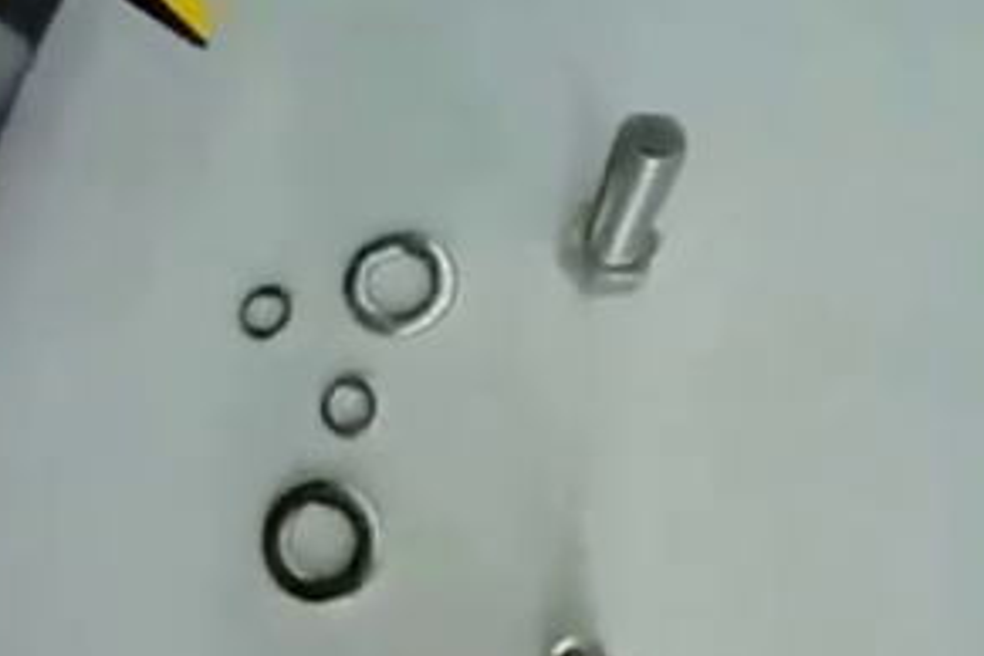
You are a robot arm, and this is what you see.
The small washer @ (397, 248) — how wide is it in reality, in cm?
3.5 cm.
